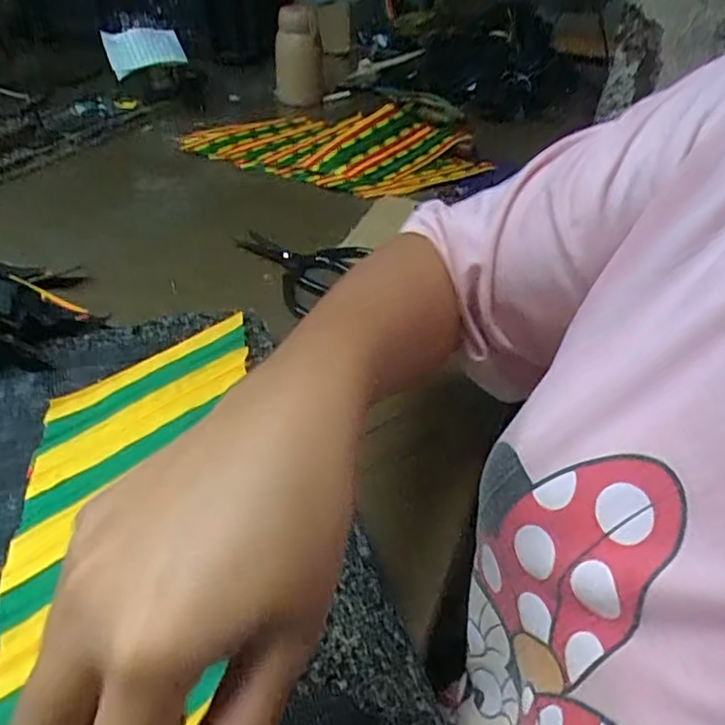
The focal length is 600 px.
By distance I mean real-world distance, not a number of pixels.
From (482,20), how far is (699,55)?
692 mm

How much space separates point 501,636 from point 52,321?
42.7cm

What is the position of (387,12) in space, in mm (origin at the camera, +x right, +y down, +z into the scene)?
(49, -687, 1177)

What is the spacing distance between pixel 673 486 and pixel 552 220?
0.475 feet

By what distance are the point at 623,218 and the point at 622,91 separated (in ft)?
1.28

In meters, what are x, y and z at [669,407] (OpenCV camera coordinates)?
(0.111, 0.016, 0.216)

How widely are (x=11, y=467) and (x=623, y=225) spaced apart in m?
0.40

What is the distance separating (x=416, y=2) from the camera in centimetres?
125.9

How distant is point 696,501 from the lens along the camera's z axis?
0.20 m

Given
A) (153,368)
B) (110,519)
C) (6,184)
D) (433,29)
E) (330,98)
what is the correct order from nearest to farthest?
1. (110,519)
2. (153,368)
3. (6,184)
4. (330,98)
5. (433,29)

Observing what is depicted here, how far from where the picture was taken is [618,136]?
0.911 feet

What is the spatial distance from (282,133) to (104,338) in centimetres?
50.1

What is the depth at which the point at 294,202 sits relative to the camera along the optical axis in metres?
0.75

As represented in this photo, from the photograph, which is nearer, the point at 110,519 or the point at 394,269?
the point at 110,519

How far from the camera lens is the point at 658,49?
546mm

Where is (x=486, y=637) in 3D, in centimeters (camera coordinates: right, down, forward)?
(6.5, 14.5, 31.6)

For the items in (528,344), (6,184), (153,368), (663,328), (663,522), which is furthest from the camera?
(6,184)

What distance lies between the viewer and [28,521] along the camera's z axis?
14.69 inches

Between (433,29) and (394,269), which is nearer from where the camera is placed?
(394,269)

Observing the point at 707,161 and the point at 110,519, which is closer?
the point at 110,519

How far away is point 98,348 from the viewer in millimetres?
494

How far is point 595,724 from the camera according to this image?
0.671ft

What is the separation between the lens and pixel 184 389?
17.92 inches
